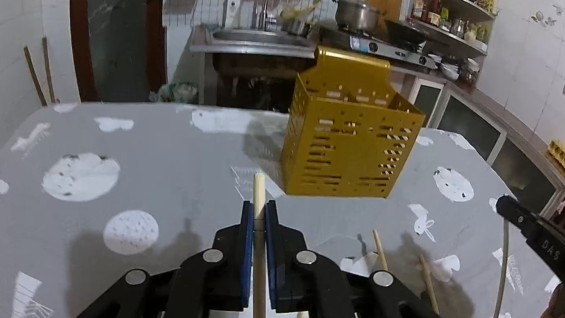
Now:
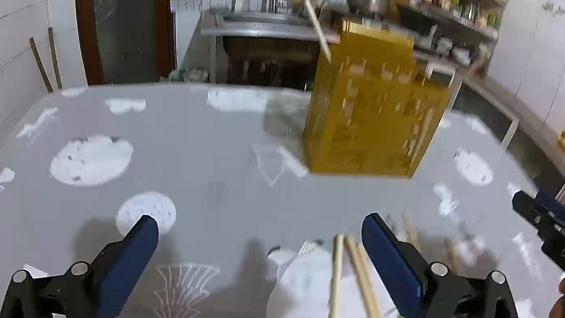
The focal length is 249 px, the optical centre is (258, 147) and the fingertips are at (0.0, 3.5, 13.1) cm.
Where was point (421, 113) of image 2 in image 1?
[395, 135]
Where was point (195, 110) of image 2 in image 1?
[179, 130]
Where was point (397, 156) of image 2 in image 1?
[373, 177]
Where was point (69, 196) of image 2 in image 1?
[60, 211]
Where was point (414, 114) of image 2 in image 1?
[389, 137]
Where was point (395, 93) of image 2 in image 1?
[369, 118]
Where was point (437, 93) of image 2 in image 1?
[412, 116]
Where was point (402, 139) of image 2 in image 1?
[377, 160]
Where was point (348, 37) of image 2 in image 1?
[325, 62]
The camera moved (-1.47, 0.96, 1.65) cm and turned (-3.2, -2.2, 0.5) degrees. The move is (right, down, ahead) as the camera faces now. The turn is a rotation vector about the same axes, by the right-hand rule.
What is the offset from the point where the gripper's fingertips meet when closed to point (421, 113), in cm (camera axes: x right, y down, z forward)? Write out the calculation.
In image 1: (395, 135)
Lens distortion: too large to triangulate
Estimated depth ≈ 23.2 cm
Right of the camera ≈ 18.1 cm
Down from the camera ≈ -3.8 cm
From the fingertips = (right, down, depth) - fingertips = (18.1, -3.8, 23.2) - (0.0, 3.5, 13.1) = (18.1, -7.3, 10.1) cm
Is that point where the fingertips would close? no
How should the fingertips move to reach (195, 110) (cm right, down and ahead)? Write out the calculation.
In image 1: (179, 130)
Lens distortion: small
With the camera's turn undone = (179, 130) rotated by (3.2, 2.2, -0.5) degrees = (189, 117)
Parallax in y = 117 - 110 = 7 px, too small to triangulate
Estimated depth ≈ 36.0 cm
Right of the camera ≈ -9.4 cm
Down from the camera ≈ -5.6 cm
From the fingertips = (right, down, depth) - fingertips = (-9.4, -5.6, 36.0) - (0.0, 3.5, 13.1) = (-9.4, -9.1, 22.9) cm
Is that point where the fingertips would close? no
